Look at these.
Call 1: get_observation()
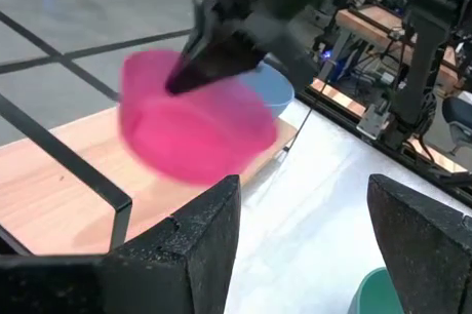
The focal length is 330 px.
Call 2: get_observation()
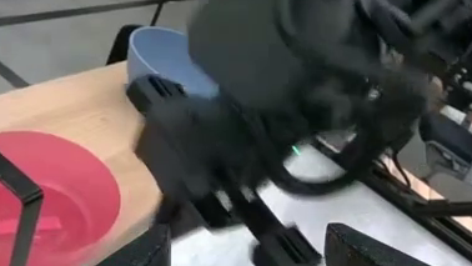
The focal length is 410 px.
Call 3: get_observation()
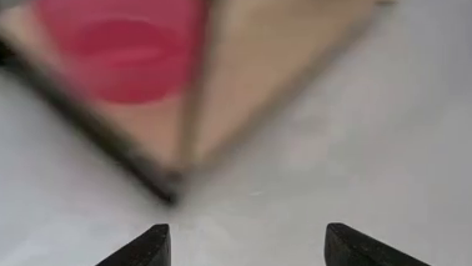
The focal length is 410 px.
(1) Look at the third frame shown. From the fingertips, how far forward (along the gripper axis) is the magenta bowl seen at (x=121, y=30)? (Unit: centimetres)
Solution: 24.1 cm
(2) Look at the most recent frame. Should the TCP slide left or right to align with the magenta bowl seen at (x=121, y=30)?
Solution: left
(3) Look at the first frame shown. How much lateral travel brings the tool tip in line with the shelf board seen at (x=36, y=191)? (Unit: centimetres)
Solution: left 23.1 cm
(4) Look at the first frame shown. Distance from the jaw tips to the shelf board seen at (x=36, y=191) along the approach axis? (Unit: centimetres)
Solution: 16.9 cm
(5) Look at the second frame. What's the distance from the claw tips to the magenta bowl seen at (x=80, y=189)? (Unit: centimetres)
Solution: 25.5 cm
